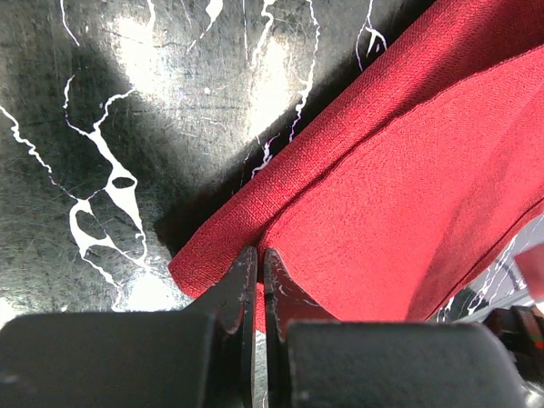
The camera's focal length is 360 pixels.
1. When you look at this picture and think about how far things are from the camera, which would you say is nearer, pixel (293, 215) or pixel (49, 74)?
pixel (49, 74)
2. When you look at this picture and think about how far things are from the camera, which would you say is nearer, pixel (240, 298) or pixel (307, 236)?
pixel (240, 298)
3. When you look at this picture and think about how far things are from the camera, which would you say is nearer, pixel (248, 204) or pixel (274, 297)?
pixel (274, 297)
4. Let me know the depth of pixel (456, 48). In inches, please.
5.9
